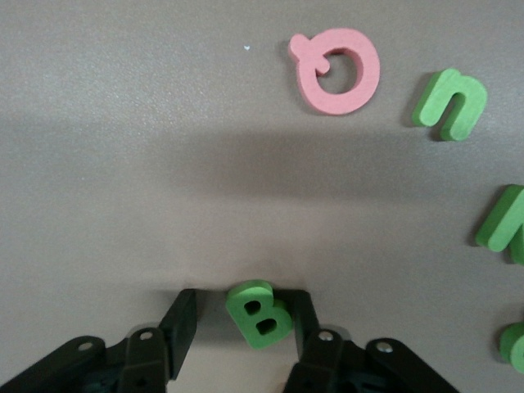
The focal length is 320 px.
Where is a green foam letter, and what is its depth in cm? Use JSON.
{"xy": [446, 85], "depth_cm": 12.7}
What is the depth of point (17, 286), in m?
0.15
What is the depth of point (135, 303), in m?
0.15
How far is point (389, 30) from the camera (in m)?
0.13
